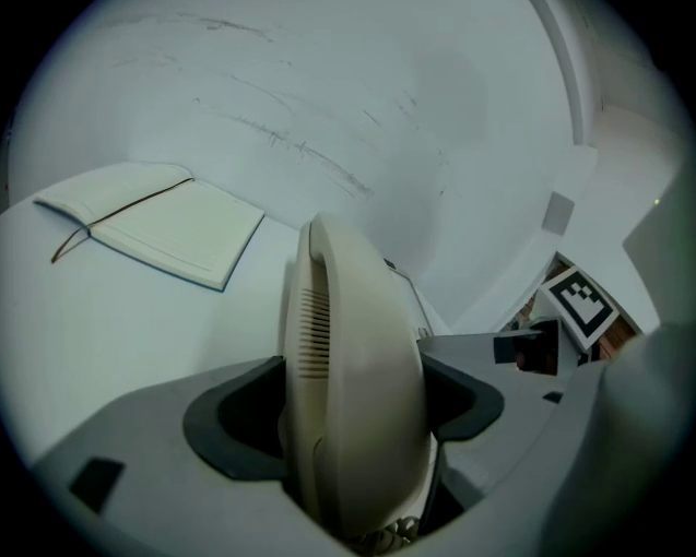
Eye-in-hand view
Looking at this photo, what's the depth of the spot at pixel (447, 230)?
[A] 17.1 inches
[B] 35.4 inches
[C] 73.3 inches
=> [A] 17.1 inches
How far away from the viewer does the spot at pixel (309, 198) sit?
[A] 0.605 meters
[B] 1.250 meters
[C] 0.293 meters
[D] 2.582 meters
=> [C] 0.293 meters
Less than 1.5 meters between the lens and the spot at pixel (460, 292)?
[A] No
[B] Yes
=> [B] Yes
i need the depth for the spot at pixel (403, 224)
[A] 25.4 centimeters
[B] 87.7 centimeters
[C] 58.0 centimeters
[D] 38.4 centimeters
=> [D] 38.4 centimeters
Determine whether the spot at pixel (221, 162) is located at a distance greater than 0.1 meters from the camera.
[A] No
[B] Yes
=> [B] Yes
